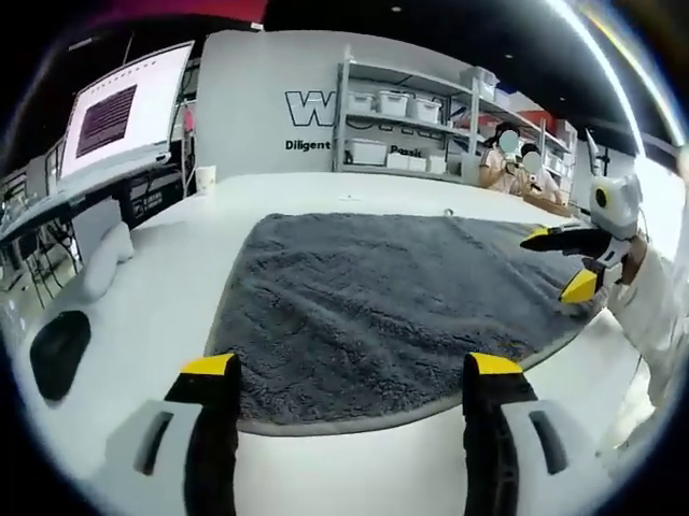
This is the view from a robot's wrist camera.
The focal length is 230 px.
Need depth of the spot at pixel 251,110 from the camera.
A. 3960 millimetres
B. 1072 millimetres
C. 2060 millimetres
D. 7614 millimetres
C
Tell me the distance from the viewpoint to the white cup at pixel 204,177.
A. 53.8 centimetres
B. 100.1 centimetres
A
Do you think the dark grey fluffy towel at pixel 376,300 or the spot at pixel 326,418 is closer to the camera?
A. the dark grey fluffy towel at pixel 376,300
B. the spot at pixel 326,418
B
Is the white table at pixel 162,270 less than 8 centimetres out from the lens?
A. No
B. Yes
A
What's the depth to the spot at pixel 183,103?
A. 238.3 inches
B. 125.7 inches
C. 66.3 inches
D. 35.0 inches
C
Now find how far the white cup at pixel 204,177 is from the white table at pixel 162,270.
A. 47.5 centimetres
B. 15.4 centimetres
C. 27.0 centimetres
A
